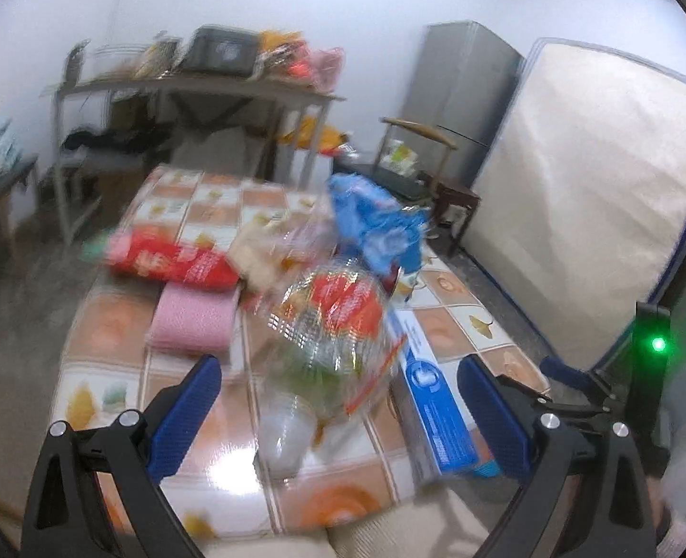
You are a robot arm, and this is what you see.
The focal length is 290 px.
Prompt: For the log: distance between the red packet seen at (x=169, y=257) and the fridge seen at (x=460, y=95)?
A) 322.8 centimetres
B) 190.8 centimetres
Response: B)

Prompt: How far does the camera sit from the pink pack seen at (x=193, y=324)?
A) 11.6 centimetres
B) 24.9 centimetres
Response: B)

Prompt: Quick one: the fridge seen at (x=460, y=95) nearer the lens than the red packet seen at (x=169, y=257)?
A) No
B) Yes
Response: A)

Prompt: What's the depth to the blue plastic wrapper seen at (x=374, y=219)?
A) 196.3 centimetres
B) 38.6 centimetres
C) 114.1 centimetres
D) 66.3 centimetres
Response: B)

